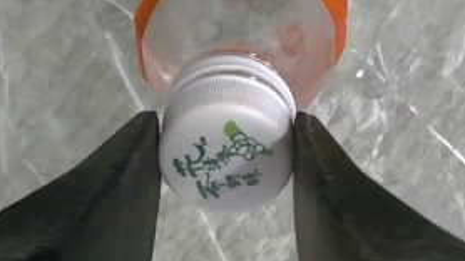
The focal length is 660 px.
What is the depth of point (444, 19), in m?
0.459
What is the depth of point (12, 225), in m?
0.085
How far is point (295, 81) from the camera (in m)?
0.170
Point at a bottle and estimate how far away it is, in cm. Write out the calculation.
Location: (241, 17)
Opposite edges: (139, 8), (322, 84)
Span in the image = sqrt((322 - 139)**2 + (84 - 8)**2) = 198 px
True span ~ 5.4 cm
Depth = focal length * true span / span in the image = 660 * 5.4 / 198 = 18.0 cm
